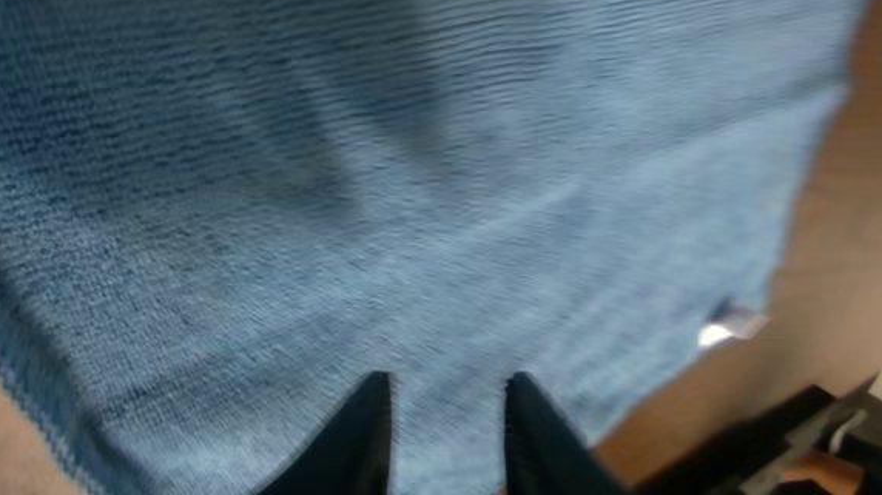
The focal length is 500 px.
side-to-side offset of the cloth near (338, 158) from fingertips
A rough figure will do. 2 centimeters left
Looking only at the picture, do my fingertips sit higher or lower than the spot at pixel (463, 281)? lower
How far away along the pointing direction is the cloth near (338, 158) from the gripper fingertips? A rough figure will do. 3 centimeters
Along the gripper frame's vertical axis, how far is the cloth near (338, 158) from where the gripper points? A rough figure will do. 4 centimeters up
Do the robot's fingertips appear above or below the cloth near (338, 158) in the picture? below
